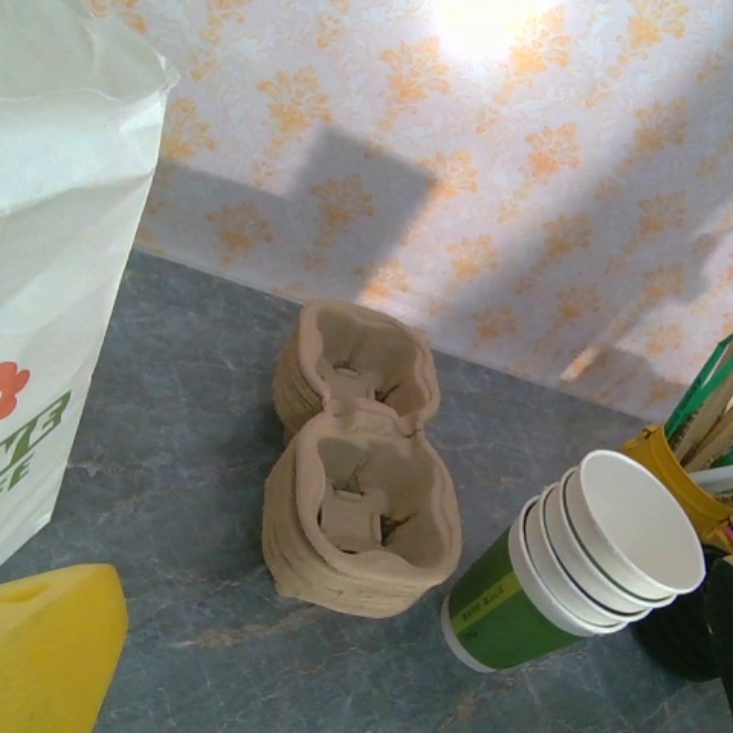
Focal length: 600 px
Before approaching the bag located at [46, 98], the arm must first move 86 millimeters to the left and 68 millimeters up.
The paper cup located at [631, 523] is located 275 millimeters from the end effector's fingertips.
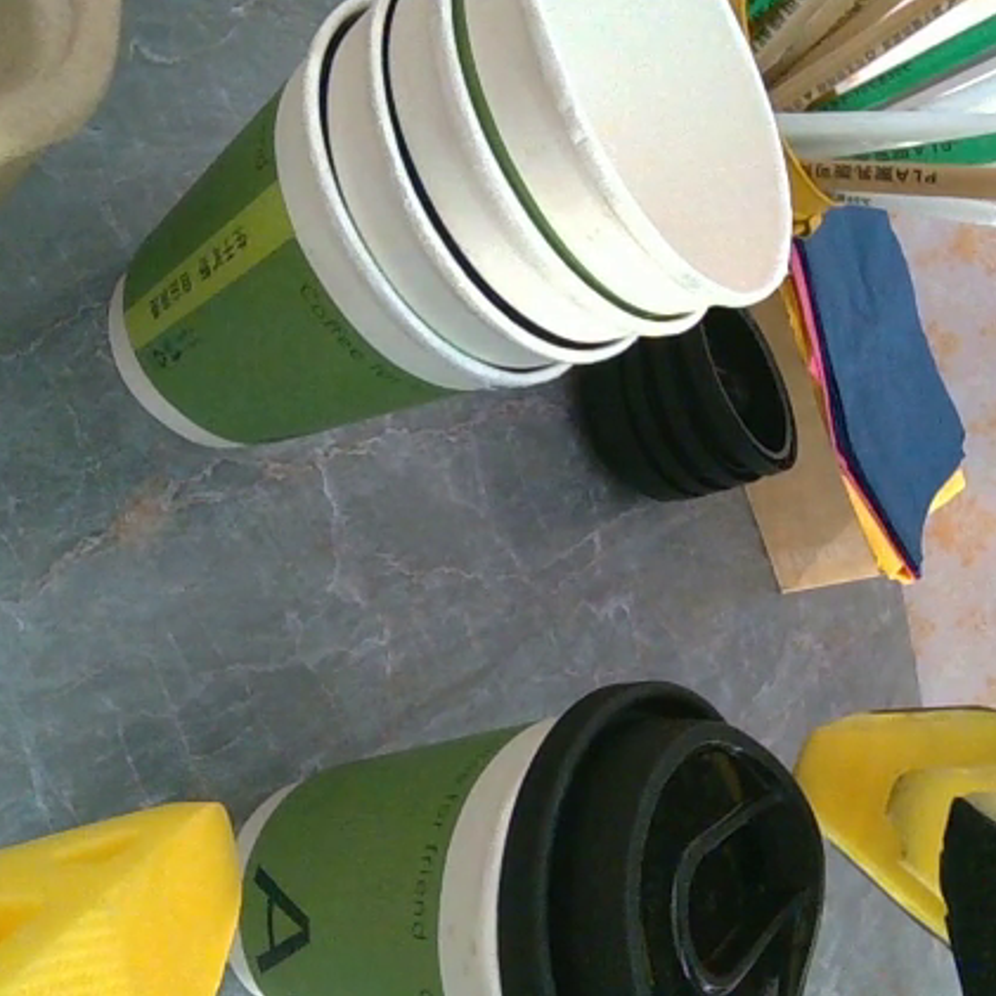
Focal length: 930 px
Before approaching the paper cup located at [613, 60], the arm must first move 5 millimeters to the right and 71 millimeters up.
